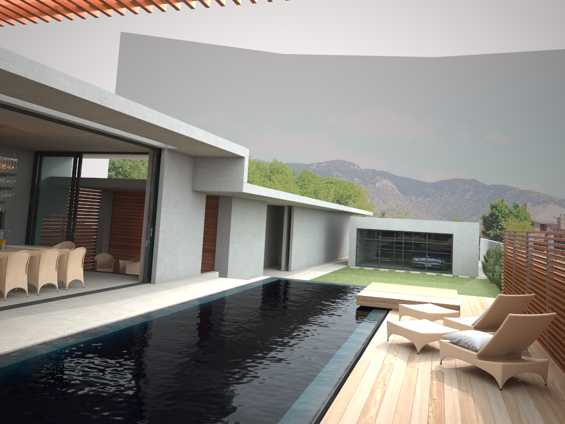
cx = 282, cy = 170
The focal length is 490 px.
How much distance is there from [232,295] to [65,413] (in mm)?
6598

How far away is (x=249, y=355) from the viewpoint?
6052 mm

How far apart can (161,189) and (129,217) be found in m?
6.08

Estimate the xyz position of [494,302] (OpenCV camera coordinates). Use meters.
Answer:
(2.98, 1.84, 6.84)

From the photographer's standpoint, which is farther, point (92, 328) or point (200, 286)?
point (200, 286)

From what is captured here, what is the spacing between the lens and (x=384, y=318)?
933 centimetres

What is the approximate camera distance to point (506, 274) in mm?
11501

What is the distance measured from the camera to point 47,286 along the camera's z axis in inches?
401

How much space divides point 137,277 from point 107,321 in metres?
4.97

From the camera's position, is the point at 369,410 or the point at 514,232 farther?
the point at 514,232

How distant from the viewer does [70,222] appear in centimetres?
1350

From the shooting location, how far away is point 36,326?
6930mm

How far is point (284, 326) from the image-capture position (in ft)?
25.7

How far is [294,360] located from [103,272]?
8581 mm

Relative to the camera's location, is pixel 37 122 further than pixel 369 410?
Yes

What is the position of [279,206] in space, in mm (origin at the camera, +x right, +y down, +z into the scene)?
(-153, 1770, 24561)

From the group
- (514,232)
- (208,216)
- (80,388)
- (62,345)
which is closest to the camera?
(80,388)

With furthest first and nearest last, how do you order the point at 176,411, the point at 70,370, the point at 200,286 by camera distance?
the point at 200,286 > the point at 70,370 > the point at 176,411

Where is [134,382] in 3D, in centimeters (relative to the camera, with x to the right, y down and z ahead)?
(-148, 211, 488)

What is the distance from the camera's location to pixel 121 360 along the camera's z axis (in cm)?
558

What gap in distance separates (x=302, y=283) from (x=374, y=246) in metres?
14.6

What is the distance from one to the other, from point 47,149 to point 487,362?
1230cm

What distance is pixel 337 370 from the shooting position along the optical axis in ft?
18.6
